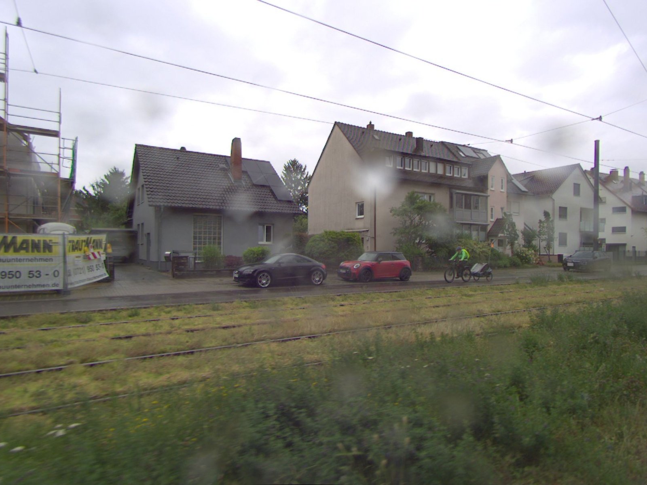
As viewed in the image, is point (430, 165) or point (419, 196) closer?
point (419, 196)

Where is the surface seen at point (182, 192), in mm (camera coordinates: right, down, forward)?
(-8343, -2880, 23267)

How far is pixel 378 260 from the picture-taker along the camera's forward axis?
19.3 metres

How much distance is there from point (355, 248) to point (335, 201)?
11337 mm

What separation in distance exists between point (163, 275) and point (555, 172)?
46.4 metres

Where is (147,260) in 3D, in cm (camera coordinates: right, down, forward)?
(-1105, 111, 2449)

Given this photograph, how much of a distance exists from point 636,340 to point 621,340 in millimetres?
847

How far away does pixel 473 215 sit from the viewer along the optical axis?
36.6 meters

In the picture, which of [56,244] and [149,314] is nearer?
[149,314]

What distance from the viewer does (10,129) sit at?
61.9 feet

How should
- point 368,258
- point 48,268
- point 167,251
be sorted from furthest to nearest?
1. point 167,251
2. point 368,258
3. point 48,268

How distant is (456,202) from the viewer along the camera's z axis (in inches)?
1547

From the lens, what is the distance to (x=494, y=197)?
125 feet

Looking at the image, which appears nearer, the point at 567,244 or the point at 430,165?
the point at 430,165

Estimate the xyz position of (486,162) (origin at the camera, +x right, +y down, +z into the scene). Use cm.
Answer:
(1515, -715, 3794)

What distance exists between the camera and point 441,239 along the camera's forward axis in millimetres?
32072

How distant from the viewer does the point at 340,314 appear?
8704 mm

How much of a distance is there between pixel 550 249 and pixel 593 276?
2702cm

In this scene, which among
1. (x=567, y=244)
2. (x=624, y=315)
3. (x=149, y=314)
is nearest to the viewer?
(x=624, y=315)

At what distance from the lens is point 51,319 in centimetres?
779

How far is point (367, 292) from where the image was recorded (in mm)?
12633

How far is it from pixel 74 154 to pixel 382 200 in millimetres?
20963

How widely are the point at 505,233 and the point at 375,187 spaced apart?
12336mm
